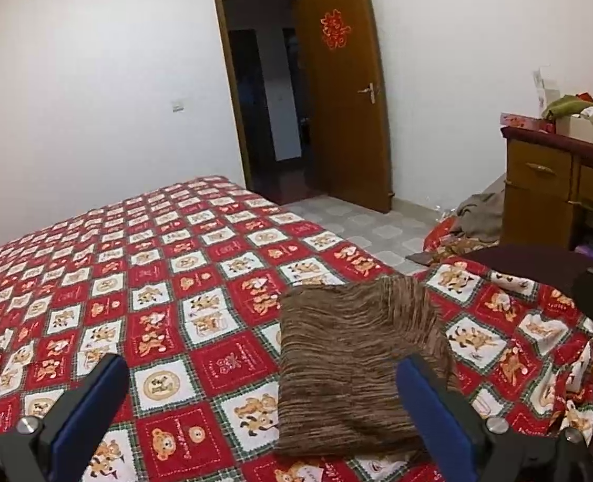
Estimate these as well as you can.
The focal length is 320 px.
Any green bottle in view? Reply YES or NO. NO
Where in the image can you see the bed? column 144, row 243
